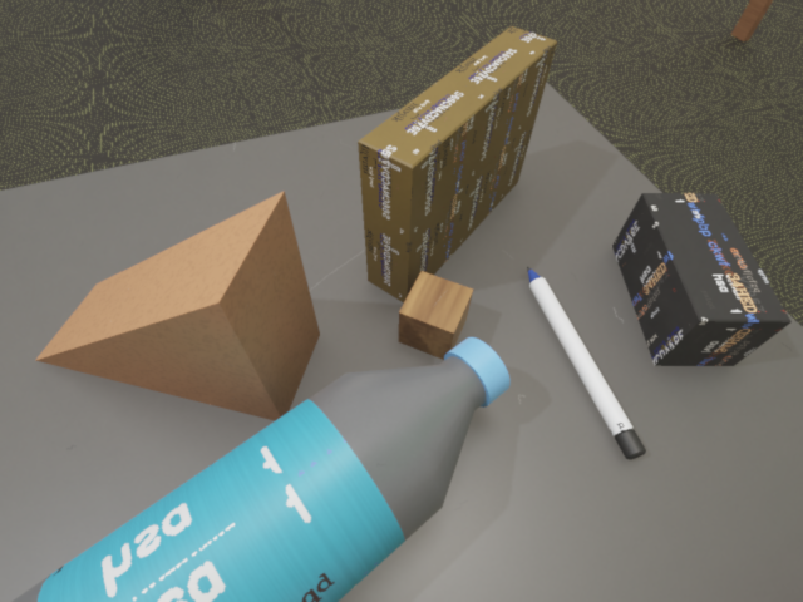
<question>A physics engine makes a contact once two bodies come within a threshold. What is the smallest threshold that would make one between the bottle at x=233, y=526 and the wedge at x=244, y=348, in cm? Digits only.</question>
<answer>1.5</answer>
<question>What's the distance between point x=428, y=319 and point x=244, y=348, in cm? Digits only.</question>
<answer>9.7</answer>
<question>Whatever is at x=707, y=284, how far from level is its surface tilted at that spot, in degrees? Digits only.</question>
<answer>0</answer>
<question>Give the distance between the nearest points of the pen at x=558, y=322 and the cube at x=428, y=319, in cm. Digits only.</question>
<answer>4.5</answer>
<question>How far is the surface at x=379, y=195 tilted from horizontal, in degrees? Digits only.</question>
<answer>90</answer>
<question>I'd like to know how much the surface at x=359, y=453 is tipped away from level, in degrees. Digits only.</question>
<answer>10</answer>
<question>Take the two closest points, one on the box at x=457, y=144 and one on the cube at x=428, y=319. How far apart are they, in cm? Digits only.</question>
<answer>0.5</answer>
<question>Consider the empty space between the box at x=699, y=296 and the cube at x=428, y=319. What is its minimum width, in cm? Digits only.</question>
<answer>10.2</answer>
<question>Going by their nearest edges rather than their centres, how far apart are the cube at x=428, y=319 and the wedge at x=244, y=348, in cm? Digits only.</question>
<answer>4.5</answer>
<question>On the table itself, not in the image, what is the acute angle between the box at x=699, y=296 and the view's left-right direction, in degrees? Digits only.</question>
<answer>90</answer>
